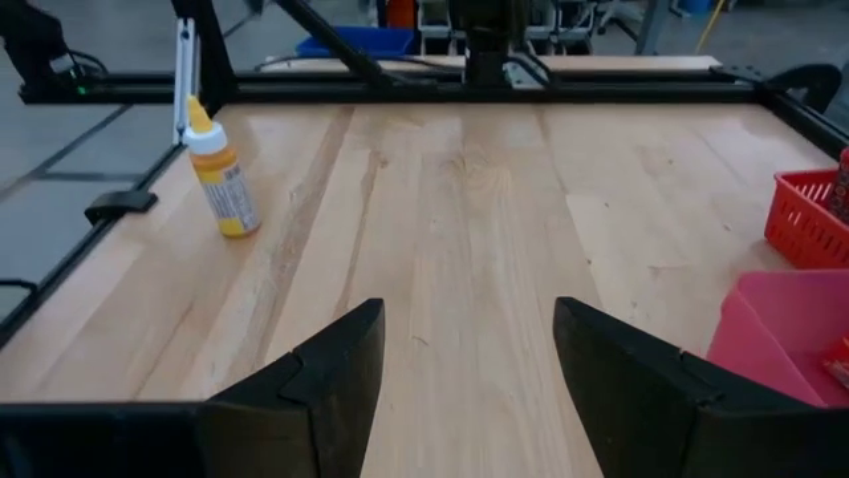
> Teleop here, how wide is the little yellow bottle located at (216, 167) so I can set the jaws, in cm? A rough figure will do. Tell me briefly.
The breadth of the little yellow bottle located at (216, 167) is about 3cm.
> Tell me how long the little yellow bottle located at (216, 167) is, end to end. Give it in cm. A rough figure will do. Tell me briefly.
Judging from the image, the little yellow bottle located at (216, 167) is about 12cm long.
> So how far away from us is the little yellow bottle located at (216, 167) in this picture, in cm? A rough figure will do. Tell me briefly.
The depth of the little yellow bottle located at (216, 167) is 33cm.
